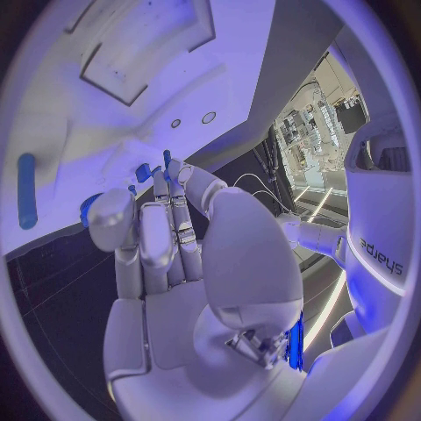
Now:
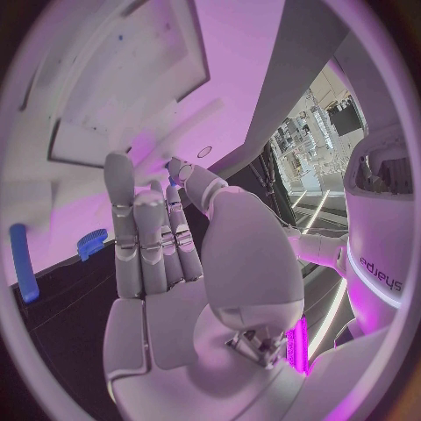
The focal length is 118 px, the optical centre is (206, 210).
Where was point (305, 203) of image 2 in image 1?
[307, 199]
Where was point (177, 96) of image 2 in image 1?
[187, 47]
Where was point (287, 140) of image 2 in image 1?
[292, 133]
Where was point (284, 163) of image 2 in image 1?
[289, 156]
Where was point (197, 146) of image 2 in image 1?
[202, 110]
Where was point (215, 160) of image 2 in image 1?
[218, 133]
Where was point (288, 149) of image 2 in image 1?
[294, 142]
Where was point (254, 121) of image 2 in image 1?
[257, 96]
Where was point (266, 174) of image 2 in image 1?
[269, 160]
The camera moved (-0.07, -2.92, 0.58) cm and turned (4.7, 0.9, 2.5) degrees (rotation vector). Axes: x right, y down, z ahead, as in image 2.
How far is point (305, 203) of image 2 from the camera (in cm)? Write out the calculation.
Match in image 1: (307, 199)
Lens distortion: too large to triangulate
Depth by eye ≈ 361.3 cm
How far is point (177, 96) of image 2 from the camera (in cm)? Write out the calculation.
Match in image 1: (187, 47)
Lens distortion: too large to triangulate
Depth by eye ≈ 4.4 cm
